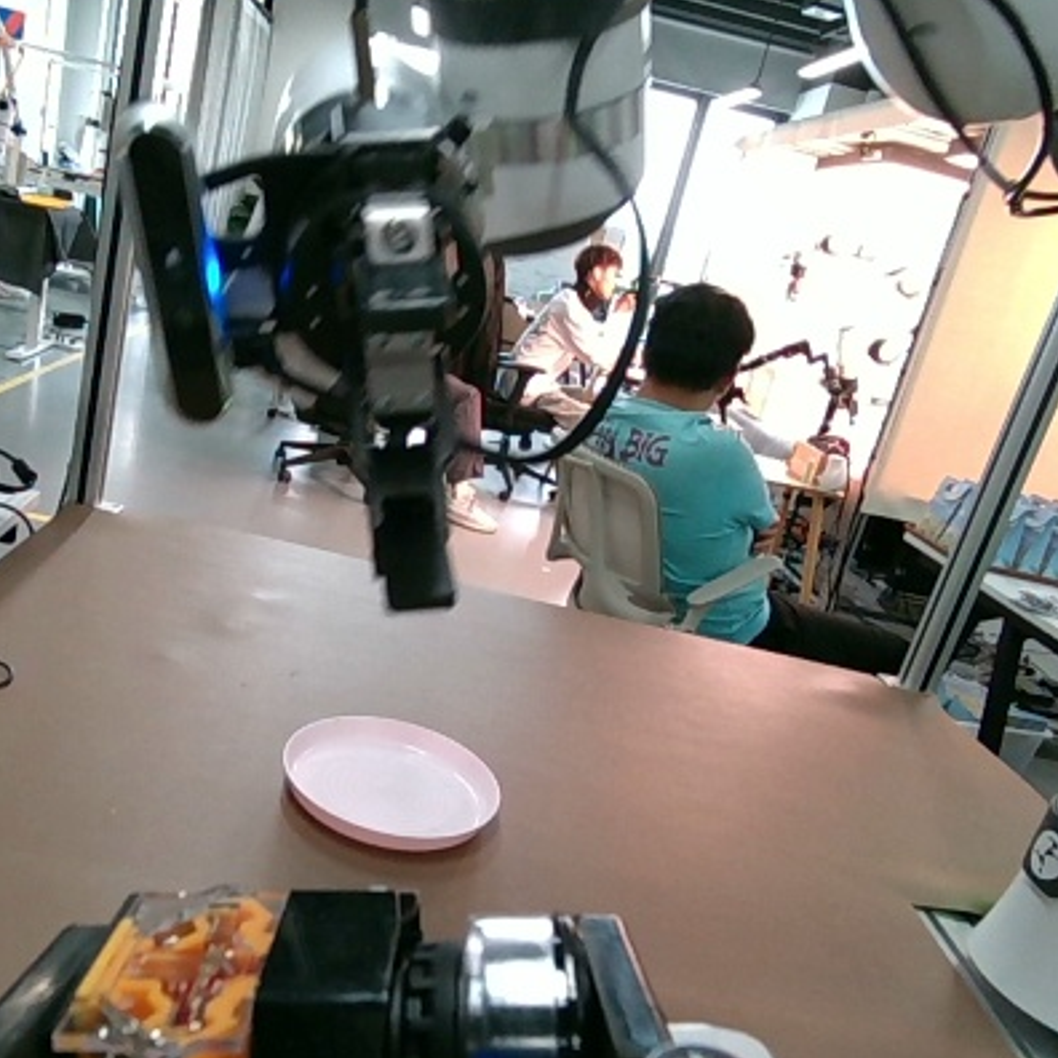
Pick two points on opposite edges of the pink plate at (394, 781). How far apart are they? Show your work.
True span ≈ 19.0 cm
Opposite edges: (281, 758), (499, 812)
Apparent span = sqrt((499 - 281)^2 + (812 - 758)^2) = 225 px
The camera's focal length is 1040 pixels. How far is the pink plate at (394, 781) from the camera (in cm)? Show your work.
Distance from the camera = focal length * true span / apparent span = 1040 * 19.0 / 225 = 87.8 cm
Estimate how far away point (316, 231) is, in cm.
34.2
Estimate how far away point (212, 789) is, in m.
0.848
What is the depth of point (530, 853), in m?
0.859
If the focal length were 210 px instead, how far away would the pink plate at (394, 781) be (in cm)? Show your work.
Distance from the camera = focal length * true span / apparent span = 210 * 19.0 / 225 = 17.7 cm
